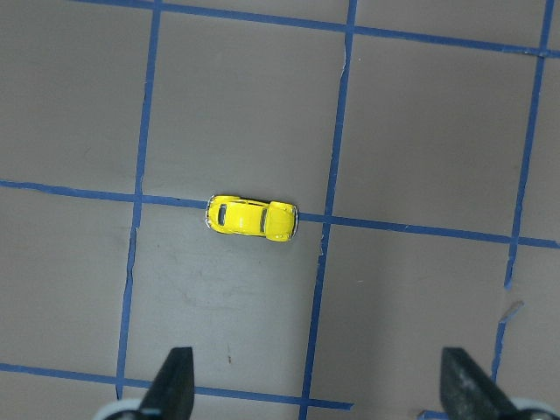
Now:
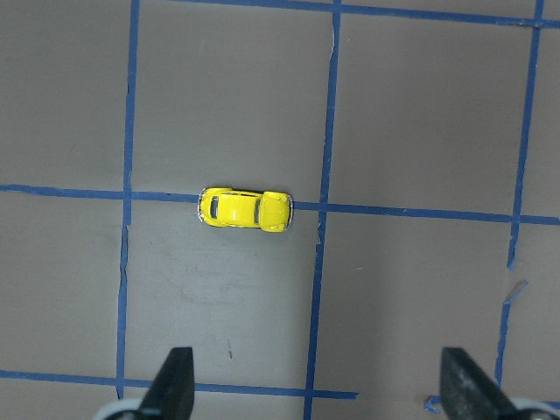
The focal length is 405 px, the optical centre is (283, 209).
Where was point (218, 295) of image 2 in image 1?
[220, 300]
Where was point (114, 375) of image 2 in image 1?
[114, 374]
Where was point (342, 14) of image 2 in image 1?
[355, 35]
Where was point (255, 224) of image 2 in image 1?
[261, 232]
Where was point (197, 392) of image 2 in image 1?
[196, 394]
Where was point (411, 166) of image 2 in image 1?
[415, 184]
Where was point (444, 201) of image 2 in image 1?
[445, 220]
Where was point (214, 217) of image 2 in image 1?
[221, 224]
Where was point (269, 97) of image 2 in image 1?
[281, 111]
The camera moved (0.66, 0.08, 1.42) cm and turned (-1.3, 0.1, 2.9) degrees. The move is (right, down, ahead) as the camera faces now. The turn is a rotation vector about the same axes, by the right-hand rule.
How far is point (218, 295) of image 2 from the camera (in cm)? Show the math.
Same point in image 1: (220, 300)
Lens distortion: small
Without the rotation = (220, 300) rotated by (1.3, -0.1, -2.9) degrees = (224, 293)
Parallax in x = 224 - 218 = 6 px, too small to triangulate
Estimated depth ~ 50.9 cm
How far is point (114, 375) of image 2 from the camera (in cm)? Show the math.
Same point in image 1: (114, 374)
Lens distortion: small
Without the rotation = (114, 374) rotated by (1.3, -0.1, -2.9) degrees = (123, 372)
Parallax in x = 123 - 114 = 9 px, too small to triangulate
Estimated depth ~ 51.4 cm
